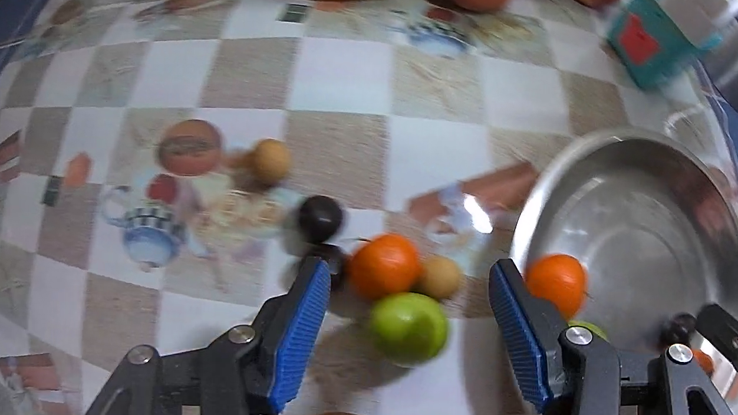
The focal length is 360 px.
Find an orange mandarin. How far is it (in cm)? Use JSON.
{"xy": [385, 264], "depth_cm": 16.4}
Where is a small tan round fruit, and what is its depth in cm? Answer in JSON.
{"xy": [439, 276], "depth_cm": 17.6}
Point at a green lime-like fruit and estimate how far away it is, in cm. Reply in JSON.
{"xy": [409, 328], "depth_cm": 14.0}
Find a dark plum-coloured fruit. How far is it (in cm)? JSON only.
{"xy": [319, 217], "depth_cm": 18.1}
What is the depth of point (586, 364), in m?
0.063
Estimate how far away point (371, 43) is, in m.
0.252
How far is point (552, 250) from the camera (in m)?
0.208
